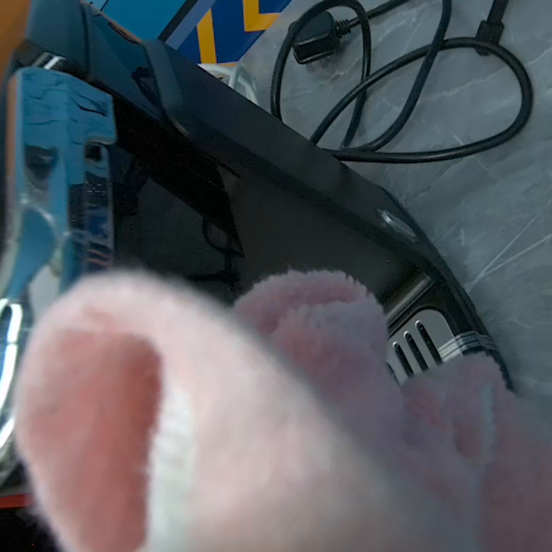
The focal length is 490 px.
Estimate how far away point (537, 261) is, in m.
0.271
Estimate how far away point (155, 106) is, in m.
0.177
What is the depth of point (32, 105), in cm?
14.0
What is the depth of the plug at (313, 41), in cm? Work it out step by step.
Physical size ≈ 4.7 cm
Endpoints: (293, 55), (337, 25)
Size in the image = √((337 − 293)² + (55 − 25)²) = 53 px
Distance = focal length × physical size / size in the image = 490 × 4.7 / 53 = 43.5 cm
